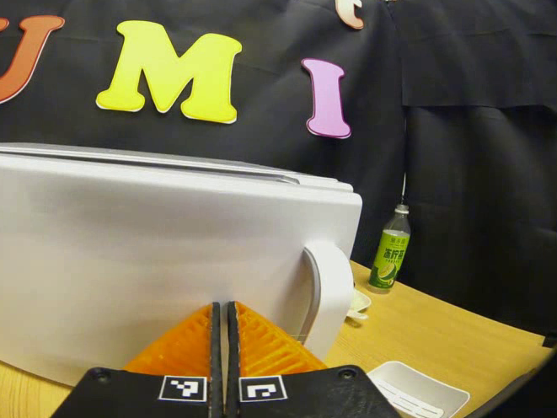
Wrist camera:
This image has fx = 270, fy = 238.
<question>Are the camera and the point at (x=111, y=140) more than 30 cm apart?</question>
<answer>yes</answer>
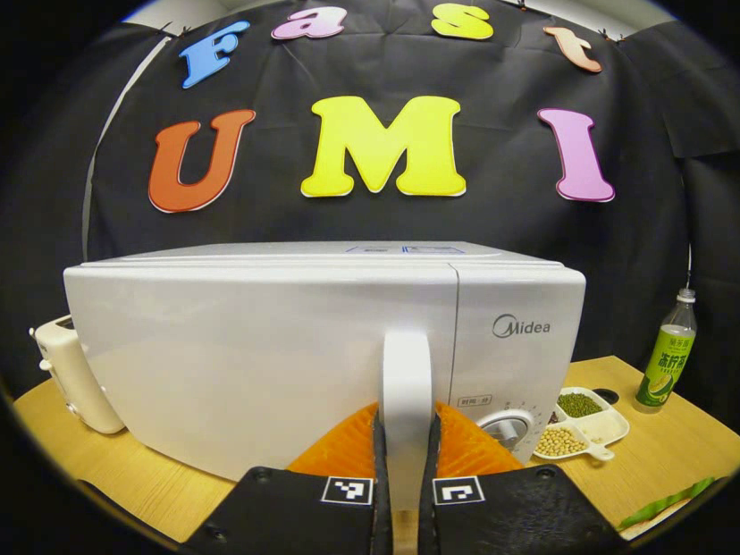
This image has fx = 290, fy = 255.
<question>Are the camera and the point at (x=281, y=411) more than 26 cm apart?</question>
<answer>no</answer>
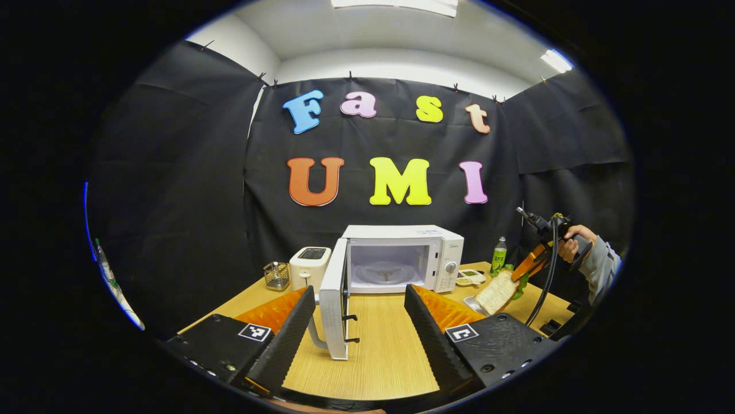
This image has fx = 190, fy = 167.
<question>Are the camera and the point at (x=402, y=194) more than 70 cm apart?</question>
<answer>yes</answer>
